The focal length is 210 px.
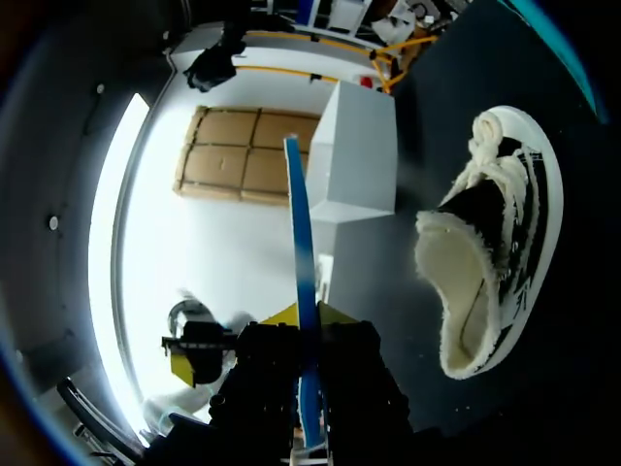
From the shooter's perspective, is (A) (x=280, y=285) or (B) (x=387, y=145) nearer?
(B) (x=387, y=145)

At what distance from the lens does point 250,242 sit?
5.007 ft

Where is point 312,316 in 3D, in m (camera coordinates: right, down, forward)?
(0.001, 0.036, 0.082)

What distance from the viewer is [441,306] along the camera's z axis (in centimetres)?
21.9

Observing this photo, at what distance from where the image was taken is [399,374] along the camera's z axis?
25.6 centimetres

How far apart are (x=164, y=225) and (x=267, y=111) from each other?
51.02 inches

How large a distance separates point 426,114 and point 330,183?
8.86 inches

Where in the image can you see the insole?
(302,282)

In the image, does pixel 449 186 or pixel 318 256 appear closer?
pixel 449 186

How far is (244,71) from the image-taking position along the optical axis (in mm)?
1590

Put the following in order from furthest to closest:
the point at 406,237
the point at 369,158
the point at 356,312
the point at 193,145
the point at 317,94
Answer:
the point at 317,94 > the point at 193,145 > the point at 356,312 > the point at 369,158 > the point at 406,237

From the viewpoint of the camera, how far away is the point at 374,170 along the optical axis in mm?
374

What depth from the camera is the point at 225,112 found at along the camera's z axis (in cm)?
144.8

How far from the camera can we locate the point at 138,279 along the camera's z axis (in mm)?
1345

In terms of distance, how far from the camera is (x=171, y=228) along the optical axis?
1432 millimetres

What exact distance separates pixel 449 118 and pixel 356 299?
1.472 feet

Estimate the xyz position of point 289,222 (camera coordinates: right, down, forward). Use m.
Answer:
(-0.162, -0.058, 1.572)

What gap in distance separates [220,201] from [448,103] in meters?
1.59
